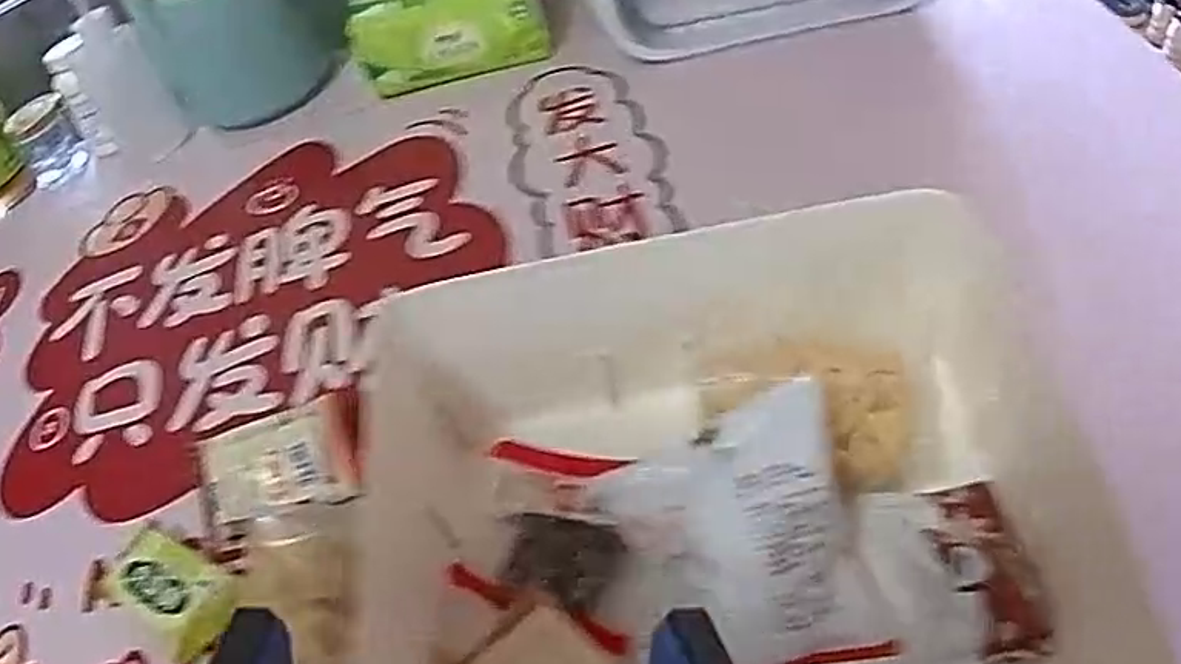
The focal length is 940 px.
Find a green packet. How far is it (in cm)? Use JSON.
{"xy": [451, 23], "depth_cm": 60.5}
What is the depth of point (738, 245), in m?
0.351
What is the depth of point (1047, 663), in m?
0.277
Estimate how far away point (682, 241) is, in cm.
35.1
